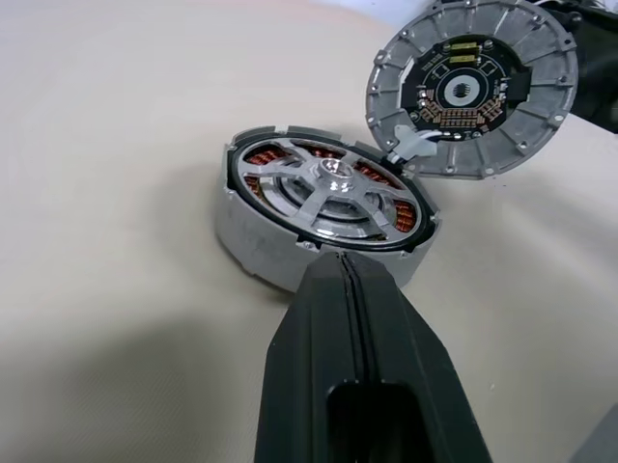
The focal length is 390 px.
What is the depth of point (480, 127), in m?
0.173
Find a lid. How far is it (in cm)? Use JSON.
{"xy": [470, 89], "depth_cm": 17.3}
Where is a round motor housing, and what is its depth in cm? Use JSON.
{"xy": [305, 193], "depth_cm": 15.6}
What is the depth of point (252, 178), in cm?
15.2
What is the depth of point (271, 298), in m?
0.147
